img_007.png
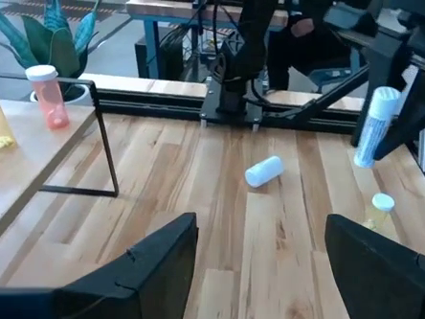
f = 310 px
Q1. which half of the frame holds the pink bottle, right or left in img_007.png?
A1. left

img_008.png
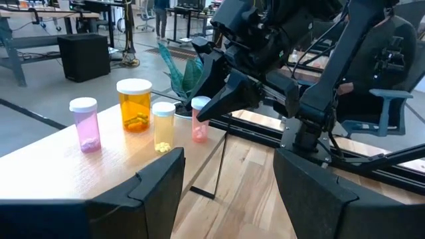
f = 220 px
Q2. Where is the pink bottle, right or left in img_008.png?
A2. left

